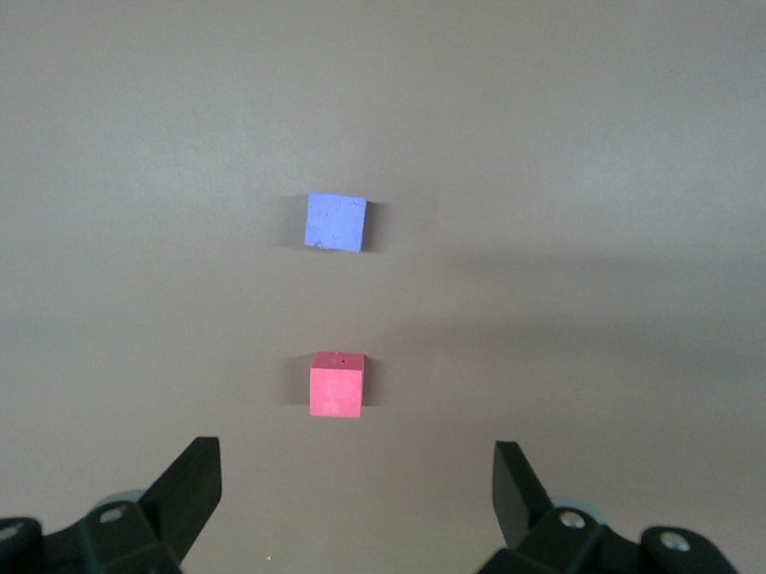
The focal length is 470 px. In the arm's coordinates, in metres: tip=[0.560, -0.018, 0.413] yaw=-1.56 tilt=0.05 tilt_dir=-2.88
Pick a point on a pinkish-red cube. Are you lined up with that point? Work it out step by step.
Pinkish-red cube: pixel (336, 371)
Going straight down, the gripper lands at: (375, 297)
Error right in the picture ≈ -0.045 m
Error up in the picture ≈ -0.077 m
Picture right, in the arm's axes = (cos(yaw), sin(yaw)) = (cos(-1.56), sin(-1.56)) = (0.011, -1.000)
Picture up, in the arm's axes = (-sin(yaw), cos(yaw)) = (1.000, 0.011)
Move = error right * picture right + error up * picture up = -0.045 * (0.011, -1.000) + (-0.077) * (1.000, 0.011) = (-0.077, 0.044) m
New position = tip + move = (0.560, -0.018) + (-0.077, 0.044) = (0.483, 0.026) m
Distance to move = sqrt((-0.077)^2 + 0.044^2) = 0.089 m
Lined up (within 0.02 m)? 0.089 >= 0.02, so no
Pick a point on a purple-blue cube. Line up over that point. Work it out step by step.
Purple-blue cube: pixel (336, 215)
Going straight down, the gripper lands at: (375, 297)
Error right in the picture ≈ -0.038 m
Error up in the picture ≈ 0.100 m
Picture right, in the arm's axes = (cos(yaw), sin(yaw)) = (cos(-1.56), sin(-1.56)) = (0.011, -1.000)
Picture up, in the arm's axes = (-sin(yaw), cos(yaw)) = (1.000, 0.011)
Move = error right * picture right + error up * picture up = -0.038 * (0.011, -1.000) + 0.100 * (1.000, 0.011) = (0.100, 0.039) m
New position = tip + move = (0.560, -0.018) + (0.100, 0.039) = (0.660, 0.021) m
Distance to move = sqrt(0.100^2 + 0.039^2) = 0.107 m
Lined up before the move (within 0.02 m)? 0.107 >= 0.02, so no
